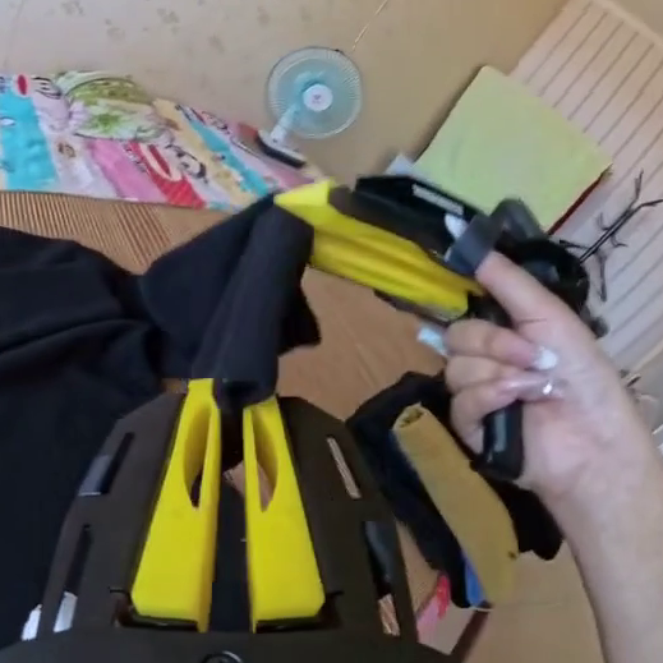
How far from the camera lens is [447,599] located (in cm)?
44.8

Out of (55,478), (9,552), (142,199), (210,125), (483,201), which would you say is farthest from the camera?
(483,201)

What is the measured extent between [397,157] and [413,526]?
247.7 cm

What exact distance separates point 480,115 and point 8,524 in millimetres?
2949

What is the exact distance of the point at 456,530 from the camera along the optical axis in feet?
1.486

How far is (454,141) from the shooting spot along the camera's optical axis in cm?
236.2

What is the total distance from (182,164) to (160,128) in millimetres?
171

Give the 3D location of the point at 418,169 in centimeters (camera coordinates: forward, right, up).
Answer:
(246.5, 65.0, 114.2)

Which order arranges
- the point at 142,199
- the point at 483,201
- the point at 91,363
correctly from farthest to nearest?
1. the point at 483,201
2. the point at 142,199
3. the point at 91,363

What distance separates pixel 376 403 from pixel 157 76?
4.658ft

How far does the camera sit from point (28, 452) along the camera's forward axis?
9.38 inches

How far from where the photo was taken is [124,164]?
2.395ft

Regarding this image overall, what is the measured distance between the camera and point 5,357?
0.261m

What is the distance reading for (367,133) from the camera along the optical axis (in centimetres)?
212.3

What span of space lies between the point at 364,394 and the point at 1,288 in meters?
0.602

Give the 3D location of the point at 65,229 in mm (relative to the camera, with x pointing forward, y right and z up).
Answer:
(470, -415, 186)

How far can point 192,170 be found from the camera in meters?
0.898

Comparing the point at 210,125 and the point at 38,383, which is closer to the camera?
the point at 38,383

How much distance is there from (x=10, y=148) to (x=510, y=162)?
2604mm

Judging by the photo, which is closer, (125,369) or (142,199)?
(125,369)

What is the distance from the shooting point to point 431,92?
2110mm

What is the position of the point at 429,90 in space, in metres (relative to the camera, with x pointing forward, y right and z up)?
(2.077, 0.707, 1.547)
